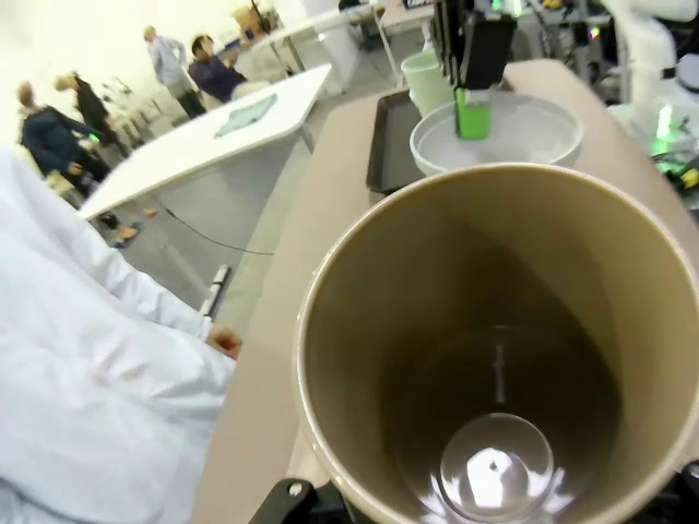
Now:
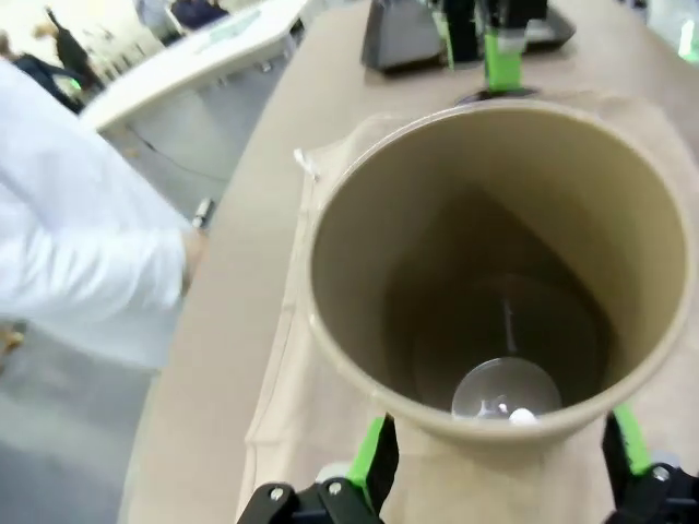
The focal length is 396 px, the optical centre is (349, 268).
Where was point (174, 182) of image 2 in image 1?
[191, 246]
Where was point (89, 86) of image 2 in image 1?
[106, 143]
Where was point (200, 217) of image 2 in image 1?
[218, 284]
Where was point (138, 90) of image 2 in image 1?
[162, 165]
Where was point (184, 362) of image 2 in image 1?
[231, 440]
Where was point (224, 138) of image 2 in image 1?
[240, 204]
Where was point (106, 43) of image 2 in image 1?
[124, 97]
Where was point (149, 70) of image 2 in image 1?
[171, 144]
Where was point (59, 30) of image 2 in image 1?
[79, 83]
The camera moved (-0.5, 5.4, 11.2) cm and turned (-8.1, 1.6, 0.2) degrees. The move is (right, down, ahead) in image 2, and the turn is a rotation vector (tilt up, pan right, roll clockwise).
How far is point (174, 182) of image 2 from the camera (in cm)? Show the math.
In image 1: (191, 246)
Lens distortion: too large to triangulate
Estimated depth ≈ 234.4 cm
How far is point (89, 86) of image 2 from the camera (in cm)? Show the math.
In image 1: (106, 143)
Lens distortion: too large to triangulate
Estimated depth ≈ 338.0 cm
